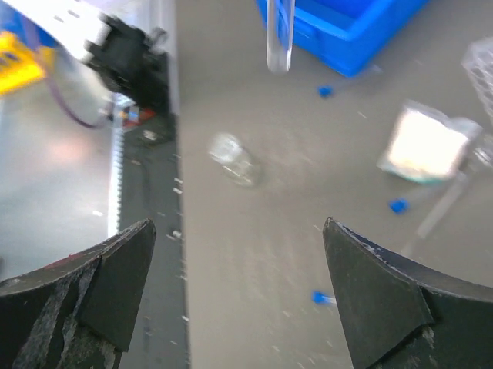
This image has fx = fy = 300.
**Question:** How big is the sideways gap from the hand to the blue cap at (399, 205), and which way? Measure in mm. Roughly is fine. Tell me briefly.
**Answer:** Maybe 184 millimetres right.

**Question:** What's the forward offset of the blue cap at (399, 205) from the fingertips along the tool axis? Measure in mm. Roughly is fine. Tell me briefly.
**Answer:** Approx. 129 millimetres.

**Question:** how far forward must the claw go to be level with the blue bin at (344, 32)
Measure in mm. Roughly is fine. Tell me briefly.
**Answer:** Approx. 300 millimetres.

